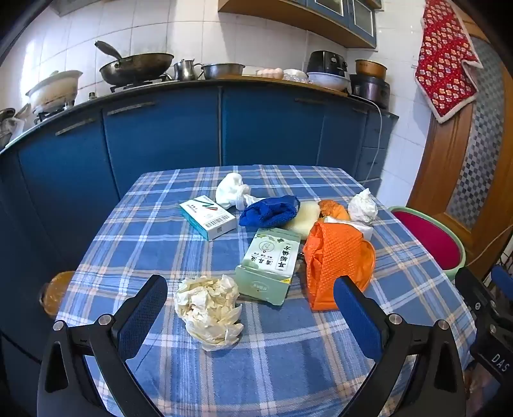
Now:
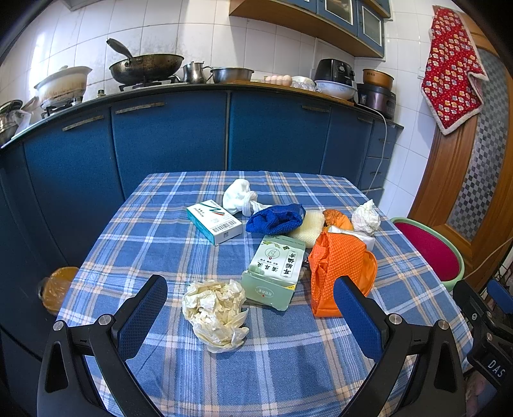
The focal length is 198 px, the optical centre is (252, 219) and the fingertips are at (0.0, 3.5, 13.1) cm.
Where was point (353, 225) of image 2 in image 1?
[350, 215]
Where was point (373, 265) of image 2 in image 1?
[371, 255]
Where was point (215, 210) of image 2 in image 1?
[208, 205]
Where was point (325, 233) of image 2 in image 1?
[319, 223]
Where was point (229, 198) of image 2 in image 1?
[222, 193]
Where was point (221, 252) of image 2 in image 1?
[215, 248]
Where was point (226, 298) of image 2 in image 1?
[218, 294]
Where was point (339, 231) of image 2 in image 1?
[335, 221]
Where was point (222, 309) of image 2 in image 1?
[214, 306]
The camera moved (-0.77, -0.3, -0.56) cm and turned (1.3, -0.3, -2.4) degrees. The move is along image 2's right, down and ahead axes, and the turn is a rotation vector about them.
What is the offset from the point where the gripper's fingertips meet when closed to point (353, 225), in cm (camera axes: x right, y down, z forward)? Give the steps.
Match in image 1: (350, 215)
Lens distortion: small
With the camera's turn undone = (350, 215) rotated by (-1.3, 0.3, 2.4) degrees = (351, 224)
Parallax in x = 351 - 353 = -2 px, too small to triangulate
Estimated depth ≈ 30.2 cm
Right of the camera ≈ 17.0 cm
Down from the camera ≈ 1.1 cm
Offset = (right, down, depth) - fingertips = (17.0, 1.1, 30.2) - (0.0, 3.5, 13.1) = (17.0, -2.4, 17.1) cm
Between the fingers? no
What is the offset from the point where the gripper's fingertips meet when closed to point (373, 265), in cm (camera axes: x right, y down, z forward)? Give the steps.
Match in image 1: (371, 255)
Lens distortion: too large to triangulate
Estimated depth ≈ 20.1 cm
Right of the camera ≈ 14.5 cm
Down from the camera ≈ 5.5 cm
Offset = (right, down, depth) - fingertips = (14.5, 5.5, 20.1) - (0.0, 3.5, 13.1) = (14.5, 2.0, 7.0) cm
Between the fingers? no
